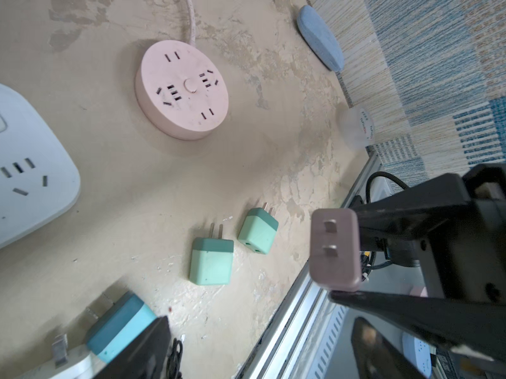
**First claim: the white square power strip at pixel (25, 174) is closer to the camera than the round pink power strip at pixel (179, 86). Second claim: the round pink power strip at pixel (179, 86) is closer to the camera than the white square power strip at pixel (25, 174). Which should be accepted, the second claim or the first claim?
A: the second claim B: the first claim**
B

**If the white square power strip at pixel (25, 174) should be pushed toward the plug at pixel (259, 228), do the fingers go on its right or left side in the camera image?
A: right B: left**
B

**In a pixel editor, which arrow, left or right, would you hold to drag a marker placed on the white square power strip at pixel (25, 174) over to the round pink power strip at pixel (179, 86)?
A: left B: right**
B

**Which fits the blank to make this true, farther from or closer to: 'the plug is ___ the camera than the white square power strip at pixel (25, 174)'?
A: closer to B: farther from**
B

